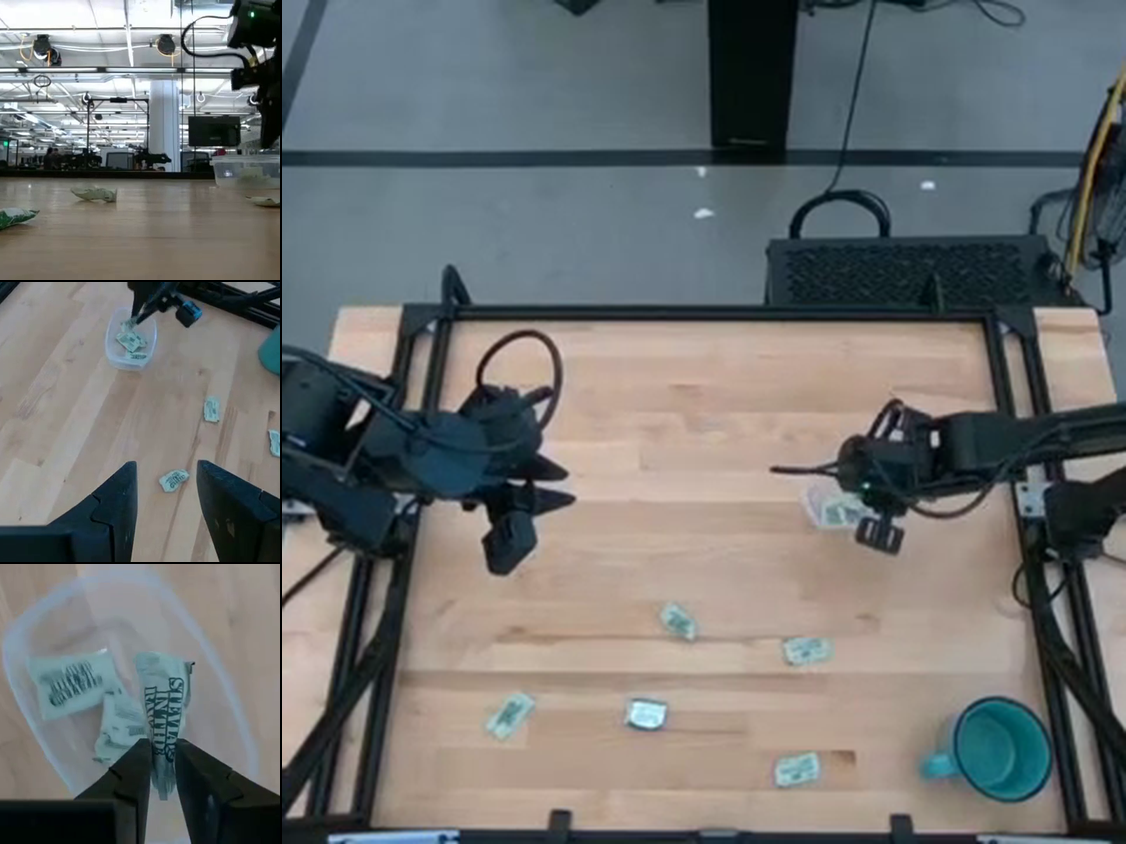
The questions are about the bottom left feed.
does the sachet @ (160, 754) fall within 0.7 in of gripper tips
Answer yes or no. yes
